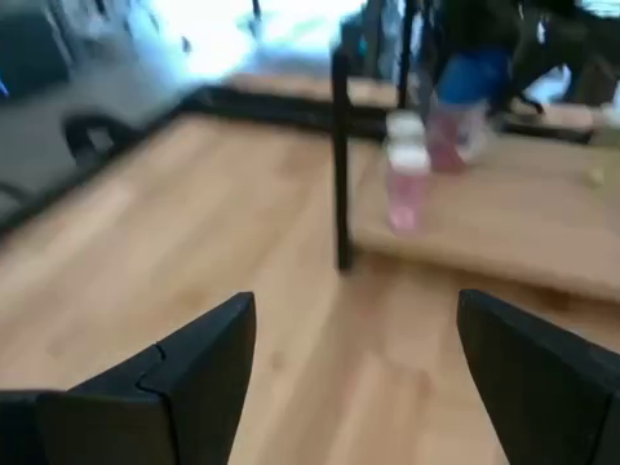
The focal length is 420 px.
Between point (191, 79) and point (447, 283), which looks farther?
point (191, 79)

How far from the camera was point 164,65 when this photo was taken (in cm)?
332.9

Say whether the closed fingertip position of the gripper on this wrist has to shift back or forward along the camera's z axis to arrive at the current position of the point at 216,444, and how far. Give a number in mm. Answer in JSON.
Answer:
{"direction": "back", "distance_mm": 31}

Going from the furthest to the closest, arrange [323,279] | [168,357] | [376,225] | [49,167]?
[49,167] > [323,279] > [376,225] > [168,357]

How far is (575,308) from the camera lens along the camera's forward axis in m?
0.31

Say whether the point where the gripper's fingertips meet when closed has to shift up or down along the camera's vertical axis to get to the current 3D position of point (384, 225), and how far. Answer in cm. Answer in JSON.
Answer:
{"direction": "up", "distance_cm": 2.6}

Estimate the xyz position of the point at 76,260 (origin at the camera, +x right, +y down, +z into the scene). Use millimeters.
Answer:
(-209, 25, 377)

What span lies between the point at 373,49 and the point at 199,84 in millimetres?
1402

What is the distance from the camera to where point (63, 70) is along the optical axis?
3.04 meters

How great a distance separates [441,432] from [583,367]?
0.680 ft

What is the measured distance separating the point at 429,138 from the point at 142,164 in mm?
336

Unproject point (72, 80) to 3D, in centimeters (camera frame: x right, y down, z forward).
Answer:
(-177.8, -114.0, 316.4)

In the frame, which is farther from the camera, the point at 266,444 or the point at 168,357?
the point at 266,444

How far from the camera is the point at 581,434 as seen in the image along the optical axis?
6.1cm

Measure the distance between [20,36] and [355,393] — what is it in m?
3.39

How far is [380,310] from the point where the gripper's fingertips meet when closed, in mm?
214

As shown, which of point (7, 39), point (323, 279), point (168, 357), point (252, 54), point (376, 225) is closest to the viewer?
point (168, 357)

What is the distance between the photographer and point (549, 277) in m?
0.28

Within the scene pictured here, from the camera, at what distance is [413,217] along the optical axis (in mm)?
312

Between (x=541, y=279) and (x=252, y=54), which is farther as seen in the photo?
(x=252, y=54)

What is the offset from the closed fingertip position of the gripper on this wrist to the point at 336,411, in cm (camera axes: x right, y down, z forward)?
(0.4, 9.0, 14.7)

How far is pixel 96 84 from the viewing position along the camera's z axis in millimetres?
3080

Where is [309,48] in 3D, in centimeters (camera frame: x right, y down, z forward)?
(-0.3, -147.4, 335.9)

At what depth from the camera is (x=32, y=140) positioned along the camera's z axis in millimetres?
2448

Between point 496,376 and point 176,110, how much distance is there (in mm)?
588

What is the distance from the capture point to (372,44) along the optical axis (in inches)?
70.72

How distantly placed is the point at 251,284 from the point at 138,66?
3531mm
